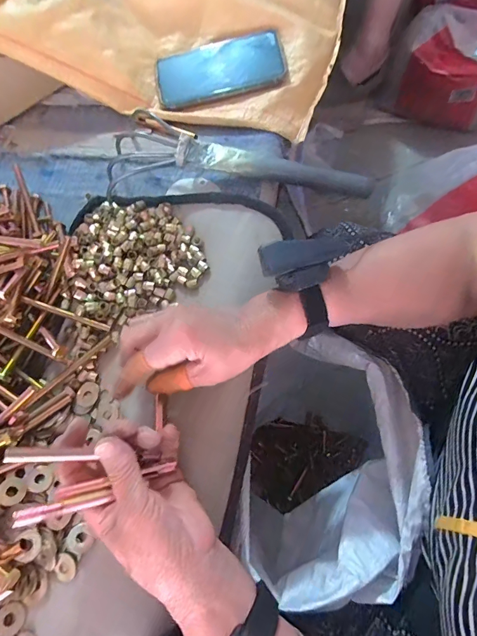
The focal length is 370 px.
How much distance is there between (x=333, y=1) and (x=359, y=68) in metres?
0.552

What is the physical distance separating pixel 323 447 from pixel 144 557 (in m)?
0.537

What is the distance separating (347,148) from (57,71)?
0.825 meters

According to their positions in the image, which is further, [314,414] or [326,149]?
[326,149]

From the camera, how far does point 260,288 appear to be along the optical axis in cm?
36.9

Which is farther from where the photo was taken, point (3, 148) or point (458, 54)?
point (458, 54)

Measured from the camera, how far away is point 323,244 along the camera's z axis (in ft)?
1.022

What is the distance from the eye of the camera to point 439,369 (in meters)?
0.382

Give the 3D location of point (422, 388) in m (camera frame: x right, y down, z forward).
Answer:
(0.196, 0.075, 0.389)

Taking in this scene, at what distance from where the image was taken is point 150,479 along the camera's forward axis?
28.2 centimetres

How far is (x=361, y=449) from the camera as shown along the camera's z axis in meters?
0.718

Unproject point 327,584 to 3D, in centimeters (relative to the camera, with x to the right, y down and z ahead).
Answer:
(8.0, 23.8, 32.7)

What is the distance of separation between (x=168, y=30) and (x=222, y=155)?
23.4 centimetres

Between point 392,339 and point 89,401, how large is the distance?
31.8 centimetres

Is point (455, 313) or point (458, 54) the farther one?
point (458, 54)

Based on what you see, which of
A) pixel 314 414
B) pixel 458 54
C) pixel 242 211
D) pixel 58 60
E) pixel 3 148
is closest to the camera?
pixel 242 211

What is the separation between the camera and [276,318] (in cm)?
30.8

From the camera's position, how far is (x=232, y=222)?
0.393m

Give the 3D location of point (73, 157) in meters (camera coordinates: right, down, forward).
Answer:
(-0.210, -0.204, 0.464)

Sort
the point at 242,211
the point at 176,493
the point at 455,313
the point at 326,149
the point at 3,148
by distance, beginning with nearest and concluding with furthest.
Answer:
the point at 176,493, the point at 455,313, the point at 242,211, the point at 3,148, the point at 326,149

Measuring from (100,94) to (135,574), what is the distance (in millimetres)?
513

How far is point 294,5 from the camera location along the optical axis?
0.475 m

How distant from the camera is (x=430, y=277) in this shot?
0.335m
